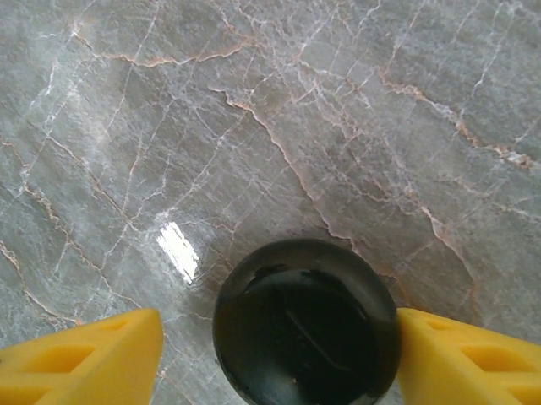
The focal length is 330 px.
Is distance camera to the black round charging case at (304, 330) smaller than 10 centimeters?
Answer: yep
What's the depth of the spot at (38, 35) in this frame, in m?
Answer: 0.114 meters
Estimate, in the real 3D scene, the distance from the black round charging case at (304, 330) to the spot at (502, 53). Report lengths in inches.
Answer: 3.3 inches
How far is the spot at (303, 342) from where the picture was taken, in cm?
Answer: 7.8 centimeters
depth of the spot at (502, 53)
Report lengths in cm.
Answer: 8.2 centimeters
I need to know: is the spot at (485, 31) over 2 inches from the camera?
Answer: yep
